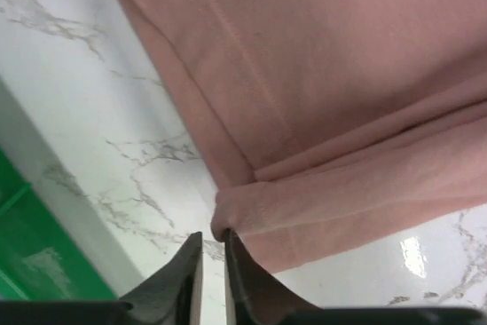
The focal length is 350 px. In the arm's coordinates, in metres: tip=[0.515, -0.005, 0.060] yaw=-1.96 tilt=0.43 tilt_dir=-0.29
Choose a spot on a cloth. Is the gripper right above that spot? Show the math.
Cloth: at (333, 100)
Where the gripper would land: (212, 234)
Error right in the image ~ 0.055 m
Error up in the image ~ 0.051 m
Image right, in the arm's axes = (cos(yaw), sin(yaw)) = (cos(-1.96), sin(-1.96)) = (-0.379, -0.925)
Image up, in the arm's axes = (-sin(yaw), cos(yaw)) = (0.925, -0.379)
Move = error right * image right + error up * image up = 0.055 * (-0.379, -0.925) + 0.051 * (0.925, -0.379) = (0.026, -0.070) m
Target = tip + move = (0.515, -0.005) + (0.026, -0.070) = (0.541, -0.075) m
Distance to move = sqrt(0.026**2 + (-0.070)**2) = 0.075 m
Lined up (within 0.02 m)? 0.075 >= 0.02, so no
